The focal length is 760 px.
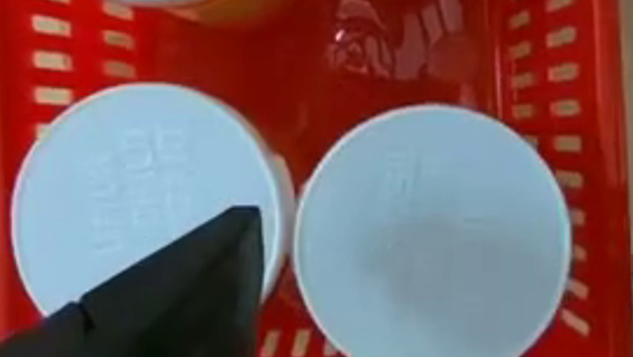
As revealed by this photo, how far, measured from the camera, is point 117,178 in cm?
12.6

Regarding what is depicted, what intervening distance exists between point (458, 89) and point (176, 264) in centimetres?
11.3

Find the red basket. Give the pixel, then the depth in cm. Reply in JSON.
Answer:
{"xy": [589, 45], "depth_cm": 12.9}

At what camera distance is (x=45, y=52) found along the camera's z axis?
150 millimetres

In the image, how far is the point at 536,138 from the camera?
0.155 metres

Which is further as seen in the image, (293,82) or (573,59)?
(293,82)

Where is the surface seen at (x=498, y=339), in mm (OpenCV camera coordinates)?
(28, 25, 116)

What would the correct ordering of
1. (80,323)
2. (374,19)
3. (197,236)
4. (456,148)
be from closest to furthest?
(80,323)
(197,236)
(456,148)
(374,19)

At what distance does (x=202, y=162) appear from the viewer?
12.4cm

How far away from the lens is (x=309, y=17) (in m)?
0.186

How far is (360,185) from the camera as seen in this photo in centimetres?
12.0

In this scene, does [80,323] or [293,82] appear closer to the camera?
[80,323]

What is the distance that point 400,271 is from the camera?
0.119m

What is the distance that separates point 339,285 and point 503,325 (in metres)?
0.026

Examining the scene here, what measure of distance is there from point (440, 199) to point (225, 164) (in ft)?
0.114

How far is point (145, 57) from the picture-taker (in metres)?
0.189

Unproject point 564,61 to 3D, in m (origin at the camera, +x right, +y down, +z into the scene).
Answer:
(0.047, -0.022, 0.139)
